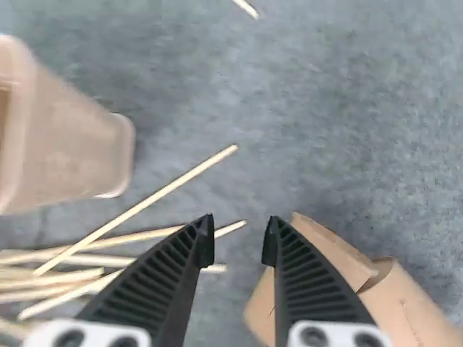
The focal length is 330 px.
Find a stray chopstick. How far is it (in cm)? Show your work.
Pixel: (222, 155)
Edge pixels: (34, 274), (236, 145)
Apparent size = sqrt((236 - 34)^2 + (274 - 145)^2) = 240 px
Physical size: about 20.5 cm
Depth = focal length * physical size / apparent size = 330 * 20.5 / 240 = 28.2 cm
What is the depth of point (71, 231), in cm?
28.2
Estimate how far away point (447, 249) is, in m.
0.291
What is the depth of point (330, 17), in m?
0.297
